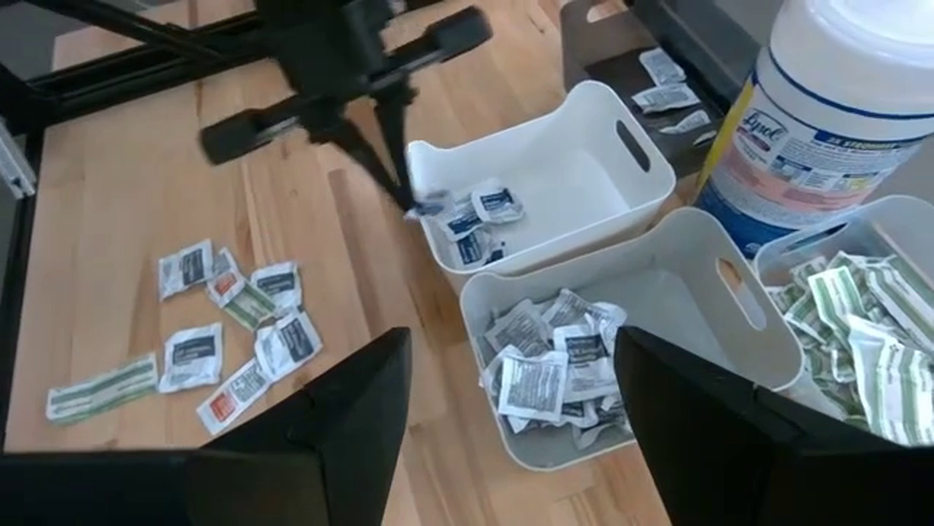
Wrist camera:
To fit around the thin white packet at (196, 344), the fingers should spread 5.1cm.
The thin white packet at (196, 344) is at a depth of 41.5cm.
